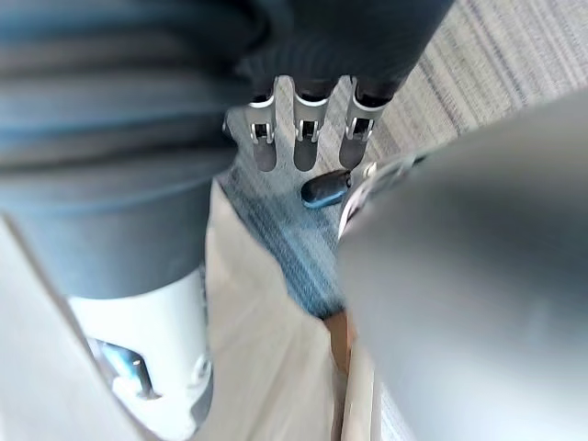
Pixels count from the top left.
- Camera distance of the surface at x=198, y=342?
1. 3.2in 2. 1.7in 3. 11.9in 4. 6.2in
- 1
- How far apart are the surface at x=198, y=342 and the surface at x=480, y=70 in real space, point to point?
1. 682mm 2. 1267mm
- 1
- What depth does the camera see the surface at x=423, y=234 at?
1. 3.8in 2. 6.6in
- 1
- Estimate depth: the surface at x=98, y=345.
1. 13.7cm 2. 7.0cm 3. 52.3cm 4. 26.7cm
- 2
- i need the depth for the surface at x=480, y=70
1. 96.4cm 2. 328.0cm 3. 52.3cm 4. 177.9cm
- 3
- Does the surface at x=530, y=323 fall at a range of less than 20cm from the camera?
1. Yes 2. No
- 1
